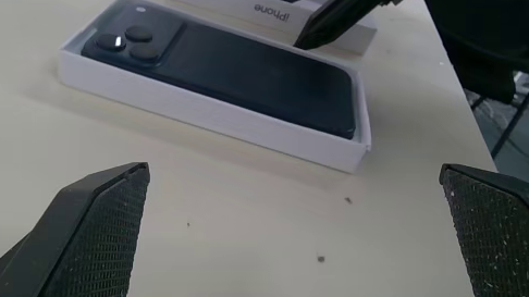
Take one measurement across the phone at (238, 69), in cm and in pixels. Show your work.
Physical size ≈ 15.4 cm
Edge pixels: (100, 25), (353, 106)
Size in pixels = √((353 - 100)² + (106 - 25)²) = 266 px
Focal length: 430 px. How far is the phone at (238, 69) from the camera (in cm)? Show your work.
Depth = focal length · physical size / size in pixels = 430 · 15.4 / 266 = 24.9 cm
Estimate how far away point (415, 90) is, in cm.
35.8
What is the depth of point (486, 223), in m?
0.084
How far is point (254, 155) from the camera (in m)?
0.233
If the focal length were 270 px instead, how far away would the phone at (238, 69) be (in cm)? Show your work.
Depth = focal length · physical size / size in pixels = 270 · 15.4 / 266 = 15.6 cm
